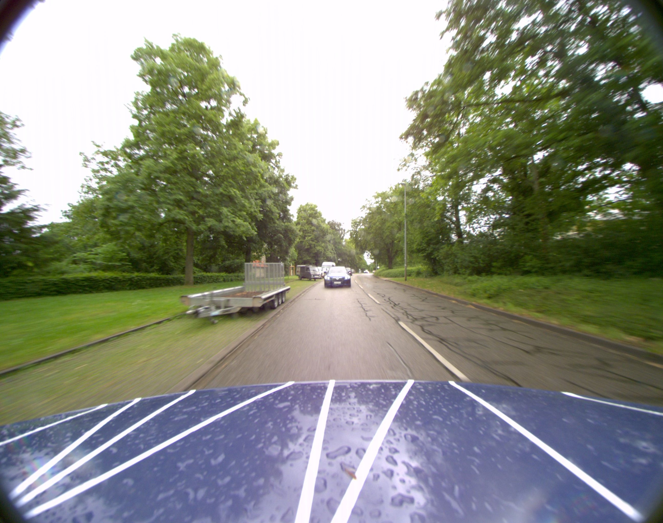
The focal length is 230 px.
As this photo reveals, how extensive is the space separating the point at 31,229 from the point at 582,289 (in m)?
26.3

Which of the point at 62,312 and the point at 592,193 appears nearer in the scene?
the point at 62,312

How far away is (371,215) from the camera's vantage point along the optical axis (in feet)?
120

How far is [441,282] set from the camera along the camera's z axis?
50.8 ft

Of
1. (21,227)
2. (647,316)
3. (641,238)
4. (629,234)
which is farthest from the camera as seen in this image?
(21,227)

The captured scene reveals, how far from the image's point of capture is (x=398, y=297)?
11.6 metres

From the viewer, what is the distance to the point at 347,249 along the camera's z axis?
3069 inches

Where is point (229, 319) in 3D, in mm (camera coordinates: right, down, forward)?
(-2819, 1494, 6333)

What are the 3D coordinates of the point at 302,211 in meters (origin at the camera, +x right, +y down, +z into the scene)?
(-6.74, -11.82, 52.62)

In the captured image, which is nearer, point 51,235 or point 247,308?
point 247,308

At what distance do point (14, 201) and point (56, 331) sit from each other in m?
11.9

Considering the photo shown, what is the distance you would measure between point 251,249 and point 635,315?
22.9 meters

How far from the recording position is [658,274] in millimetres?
7247

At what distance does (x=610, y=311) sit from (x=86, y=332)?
39.1ft

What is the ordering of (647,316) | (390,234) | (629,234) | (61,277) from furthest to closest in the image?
1. (390,234)
2. (61,277)
3. (629,234)
4. (647,316)

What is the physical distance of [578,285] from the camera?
728 centimetres

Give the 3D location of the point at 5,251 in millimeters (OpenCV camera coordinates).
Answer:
(-15758, -610, 11197)

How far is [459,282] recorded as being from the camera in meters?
13.4

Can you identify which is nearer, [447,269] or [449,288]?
[449,288]

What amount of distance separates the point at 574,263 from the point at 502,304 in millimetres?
4010

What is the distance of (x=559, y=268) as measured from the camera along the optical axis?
1028 centimetres

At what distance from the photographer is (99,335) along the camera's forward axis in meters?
5.04

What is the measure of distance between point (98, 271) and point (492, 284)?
2584 centimetres
